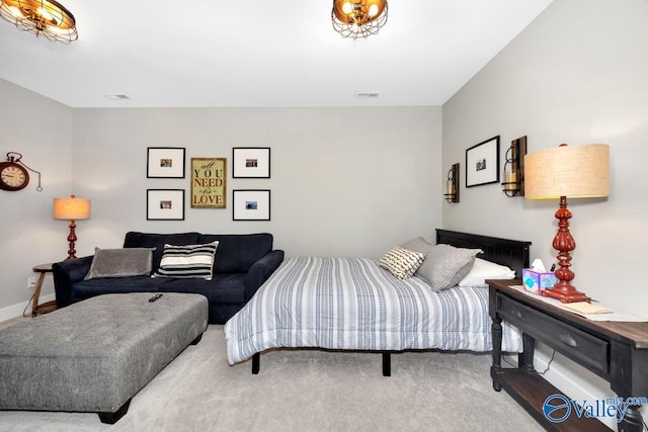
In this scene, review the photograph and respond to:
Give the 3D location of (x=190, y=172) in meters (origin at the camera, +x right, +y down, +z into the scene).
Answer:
(-1.82, -0.59, 3.62)

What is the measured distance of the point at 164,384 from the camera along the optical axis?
1813 mm

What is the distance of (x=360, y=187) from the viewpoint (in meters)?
3.58

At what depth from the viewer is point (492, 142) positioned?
245 centimetres

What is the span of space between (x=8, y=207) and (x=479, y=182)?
16.7 feet

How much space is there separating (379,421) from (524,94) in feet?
8.22

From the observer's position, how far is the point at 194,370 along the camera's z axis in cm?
198

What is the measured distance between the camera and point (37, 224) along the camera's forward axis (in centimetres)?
325

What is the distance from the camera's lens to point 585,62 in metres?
1.57

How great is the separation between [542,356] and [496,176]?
1.45 metres

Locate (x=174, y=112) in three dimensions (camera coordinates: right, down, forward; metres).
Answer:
(-2.03, -1.40, 3.60)

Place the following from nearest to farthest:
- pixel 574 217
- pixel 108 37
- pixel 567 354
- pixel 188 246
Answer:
pixel 567 354 → pixel 574 217 → pixel 108 37 → pixel 188 246

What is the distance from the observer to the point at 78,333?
5.31 ft

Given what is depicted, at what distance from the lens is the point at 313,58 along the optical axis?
8.04 feet

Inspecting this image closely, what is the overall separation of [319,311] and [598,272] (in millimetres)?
1665

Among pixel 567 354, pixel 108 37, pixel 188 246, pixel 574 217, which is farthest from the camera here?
pixel 188 246

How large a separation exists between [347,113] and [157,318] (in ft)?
10.1

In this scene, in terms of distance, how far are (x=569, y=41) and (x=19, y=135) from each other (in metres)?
5.24

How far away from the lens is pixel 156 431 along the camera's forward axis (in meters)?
1.44

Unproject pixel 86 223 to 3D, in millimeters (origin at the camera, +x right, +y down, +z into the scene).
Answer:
(-3240, 97, 3621)

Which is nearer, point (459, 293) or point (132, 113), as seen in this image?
point (459, 293)

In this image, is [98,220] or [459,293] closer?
[459,293]

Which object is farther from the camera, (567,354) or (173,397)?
(173,397)
